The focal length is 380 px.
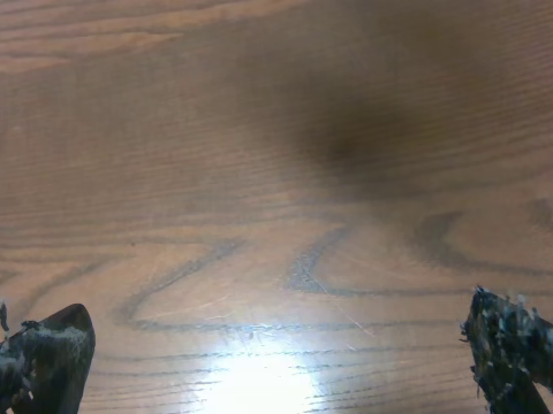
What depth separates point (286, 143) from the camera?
28.8 centimetres

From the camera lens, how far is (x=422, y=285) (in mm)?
263

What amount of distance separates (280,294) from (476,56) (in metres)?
0.229

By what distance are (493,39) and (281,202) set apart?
7.84 inches

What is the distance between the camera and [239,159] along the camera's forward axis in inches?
11.48

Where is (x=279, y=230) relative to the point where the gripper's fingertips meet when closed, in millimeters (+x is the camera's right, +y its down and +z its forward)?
(4, -17, 186)

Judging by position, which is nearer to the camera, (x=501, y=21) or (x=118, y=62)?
(x=501, y=21)

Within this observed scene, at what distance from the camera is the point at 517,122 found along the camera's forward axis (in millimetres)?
269

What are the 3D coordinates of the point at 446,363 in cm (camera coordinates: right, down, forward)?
(11.5, 10.7, 25.5)

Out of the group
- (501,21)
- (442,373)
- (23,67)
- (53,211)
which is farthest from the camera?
(23,67)

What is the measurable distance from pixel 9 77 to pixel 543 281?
45.8cm

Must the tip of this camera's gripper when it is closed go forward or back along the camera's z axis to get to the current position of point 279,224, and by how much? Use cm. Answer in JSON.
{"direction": "forward", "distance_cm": 18.6}

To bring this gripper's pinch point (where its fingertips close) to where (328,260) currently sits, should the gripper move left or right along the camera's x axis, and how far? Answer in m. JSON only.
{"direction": "right", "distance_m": 0.040}

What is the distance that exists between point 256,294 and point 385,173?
5.15 inches

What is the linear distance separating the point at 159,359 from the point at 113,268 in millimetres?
79

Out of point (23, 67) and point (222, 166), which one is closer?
point (222, 166)

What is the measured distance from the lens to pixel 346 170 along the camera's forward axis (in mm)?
280

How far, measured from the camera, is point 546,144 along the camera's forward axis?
26.4cm

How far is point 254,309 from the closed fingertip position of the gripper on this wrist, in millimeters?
186

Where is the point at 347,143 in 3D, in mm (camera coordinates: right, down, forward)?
(53, -48, 282)

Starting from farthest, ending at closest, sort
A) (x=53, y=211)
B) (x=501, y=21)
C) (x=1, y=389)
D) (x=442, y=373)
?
(x=53, y=211) > (x=501, y=21) > (x=442, y=373) > (x=1, y=389)

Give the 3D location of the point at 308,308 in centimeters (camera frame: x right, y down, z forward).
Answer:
(2.3, 7.4, 27.1)

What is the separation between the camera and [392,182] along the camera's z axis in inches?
10.81

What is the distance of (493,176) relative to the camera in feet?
0.873

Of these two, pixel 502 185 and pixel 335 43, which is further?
pixel 335 43

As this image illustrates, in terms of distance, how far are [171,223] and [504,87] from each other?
268 millimetres

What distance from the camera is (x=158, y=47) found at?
0.313 m
